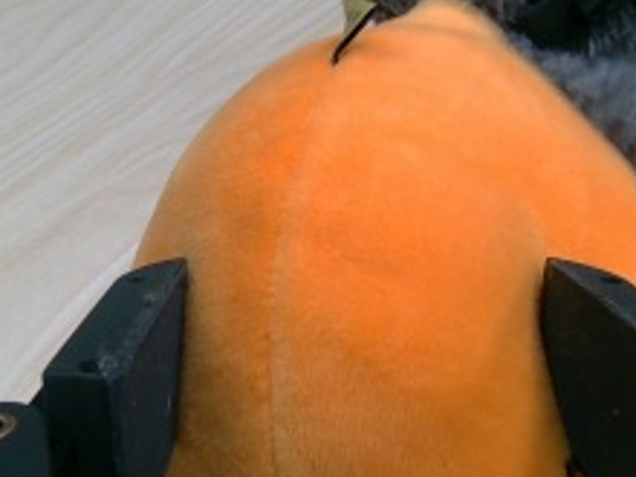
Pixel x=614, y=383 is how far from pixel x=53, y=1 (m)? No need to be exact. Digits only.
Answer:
0.36
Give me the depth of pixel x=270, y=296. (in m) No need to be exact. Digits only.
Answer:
0.08
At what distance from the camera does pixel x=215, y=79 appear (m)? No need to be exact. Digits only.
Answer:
0.30
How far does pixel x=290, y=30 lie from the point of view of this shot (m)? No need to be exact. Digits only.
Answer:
0.34
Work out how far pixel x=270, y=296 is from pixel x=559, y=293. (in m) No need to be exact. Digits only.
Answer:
0.04
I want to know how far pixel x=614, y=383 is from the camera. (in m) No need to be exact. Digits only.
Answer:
0.08
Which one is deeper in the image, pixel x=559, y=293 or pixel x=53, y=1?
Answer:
pixel x=53, y=1
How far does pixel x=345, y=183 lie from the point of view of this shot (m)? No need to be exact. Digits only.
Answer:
0.09
